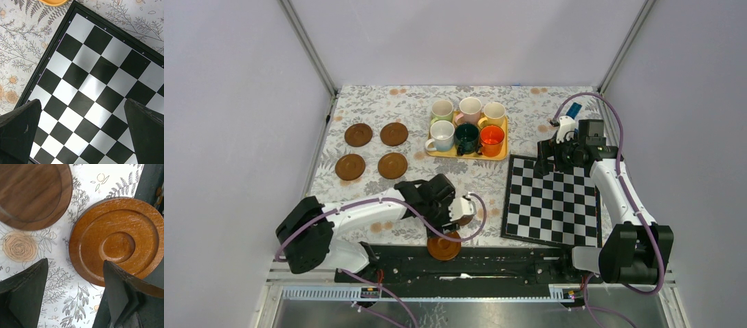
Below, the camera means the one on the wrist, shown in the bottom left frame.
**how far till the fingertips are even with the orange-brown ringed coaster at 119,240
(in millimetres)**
31

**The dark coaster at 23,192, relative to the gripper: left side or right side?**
left

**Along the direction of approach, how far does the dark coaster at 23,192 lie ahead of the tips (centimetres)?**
4.9

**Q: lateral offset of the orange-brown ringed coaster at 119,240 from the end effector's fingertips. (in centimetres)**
4.9 right

